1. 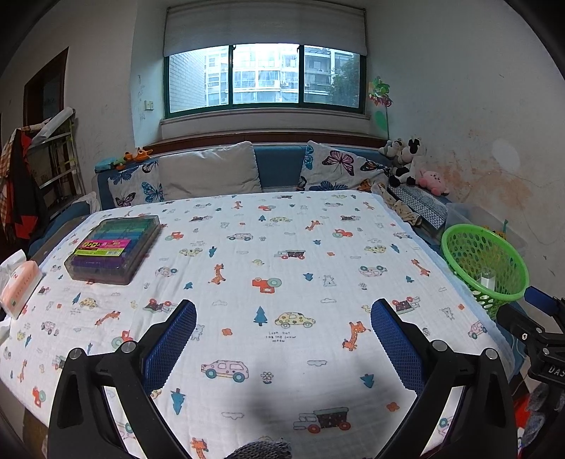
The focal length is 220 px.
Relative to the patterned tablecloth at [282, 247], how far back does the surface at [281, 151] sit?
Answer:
approximately 0.854 metres
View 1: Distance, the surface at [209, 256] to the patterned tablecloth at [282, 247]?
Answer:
approximately 0.139 metres
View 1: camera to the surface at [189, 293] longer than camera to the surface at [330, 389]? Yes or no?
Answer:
yes
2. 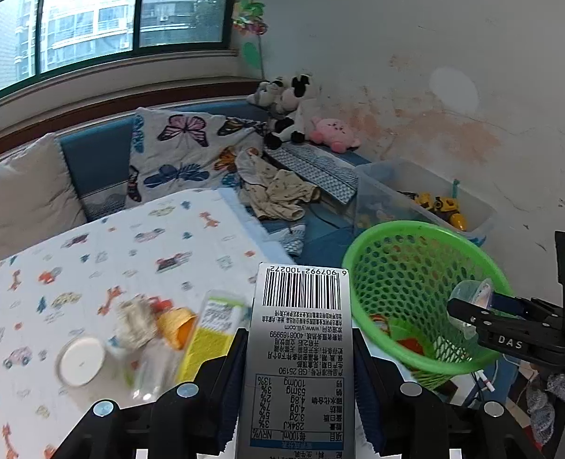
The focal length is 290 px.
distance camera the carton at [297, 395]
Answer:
approximately 0.087 metres
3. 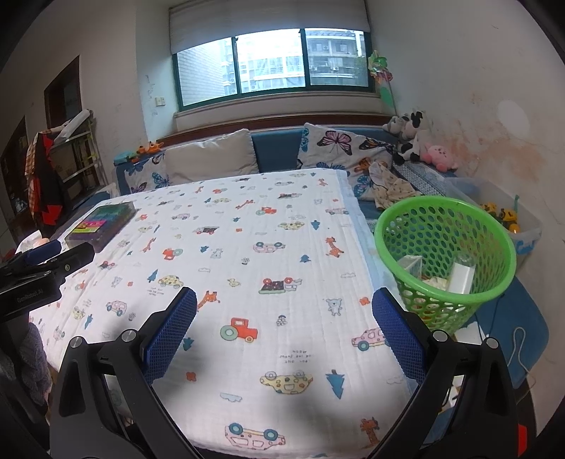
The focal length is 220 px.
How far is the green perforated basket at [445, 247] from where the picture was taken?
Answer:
approximately 0.393 metres
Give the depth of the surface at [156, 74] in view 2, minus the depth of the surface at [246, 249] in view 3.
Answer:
1.165 metres
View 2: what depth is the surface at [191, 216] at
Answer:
approximately 0.493 metres
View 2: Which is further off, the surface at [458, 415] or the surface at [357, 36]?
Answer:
the surface at [357, 36]
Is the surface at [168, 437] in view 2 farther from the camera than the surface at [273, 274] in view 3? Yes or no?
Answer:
no
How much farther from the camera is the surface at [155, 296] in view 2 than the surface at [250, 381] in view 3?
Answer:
0.161 metres
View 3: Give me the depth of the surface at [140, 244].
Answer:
approximately 0.409 metres
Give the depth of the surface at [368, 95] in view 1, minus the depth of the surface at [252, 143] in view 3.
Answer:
0.436 metres
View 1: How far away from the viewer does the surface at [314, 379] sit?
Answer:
approximately 0.200 metres
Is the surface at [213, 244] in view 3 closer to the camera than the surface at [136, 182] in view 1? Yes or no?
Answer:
yes
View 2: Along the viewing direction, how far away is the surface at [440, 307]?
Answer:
approximately 0.472 metres
